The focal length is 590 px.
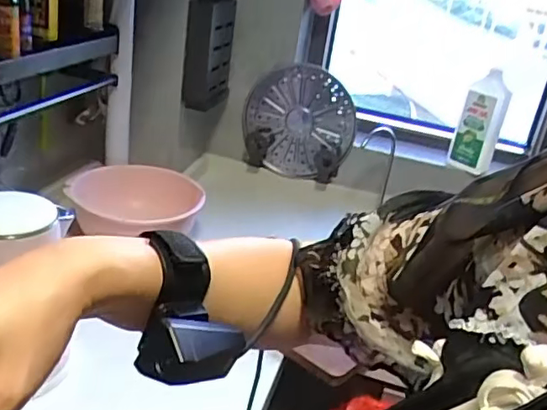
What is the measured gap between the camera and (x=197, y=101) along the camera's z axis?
116.9cm

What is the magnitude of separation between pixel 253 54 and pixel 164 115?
0.225 meters

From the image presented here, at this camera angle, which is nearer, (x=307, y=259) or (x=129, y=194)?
(x=307, y=259)

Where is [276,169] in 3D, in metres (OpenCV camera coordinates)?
(0.008, -0.081, 1.327)

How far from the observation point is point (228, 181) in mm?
1282

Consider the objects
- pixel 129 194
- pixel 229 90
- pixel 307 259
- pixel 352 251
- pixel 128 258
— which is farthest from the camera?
pixel 229 90

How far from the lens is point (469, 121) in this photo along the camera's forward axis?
3.990 feet

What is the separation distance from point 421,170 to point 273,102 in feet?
1.174

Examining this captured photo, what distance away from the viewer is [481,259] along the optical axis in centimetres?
30.2

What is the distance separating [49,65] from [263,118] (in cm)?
53.2

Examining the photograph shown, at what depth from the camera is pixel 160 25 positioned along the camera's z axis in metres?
1.090

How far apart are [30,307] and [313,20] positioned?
3.412ft

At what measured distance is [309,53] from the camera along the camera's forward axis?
1264 millimetres

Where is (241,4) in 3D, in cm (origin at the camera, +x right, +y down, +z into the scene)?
(-5.9, -36.8, 107.6)

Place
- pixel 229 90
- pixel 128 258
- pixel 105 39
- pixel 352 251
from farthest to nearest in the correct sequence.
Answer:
pixel 229 90, pixel 105 39, pixel 352 251, pixel 128 258

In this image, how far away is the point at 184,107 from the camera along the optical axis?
116.1cm

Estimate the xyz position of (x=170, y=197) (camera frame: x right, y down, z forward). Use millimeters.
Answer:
(-197, -14, 1118)

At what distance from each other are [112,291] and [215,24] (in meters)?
0.815

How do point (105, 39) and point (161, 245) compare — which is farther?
point (105, 39)

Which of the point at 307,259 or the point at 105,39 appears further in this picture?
the point at 105,39

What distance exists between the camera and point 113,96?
1.078m

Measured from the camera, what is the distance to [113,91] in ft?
3.500

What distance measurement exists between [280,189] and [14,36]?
0.669 meters
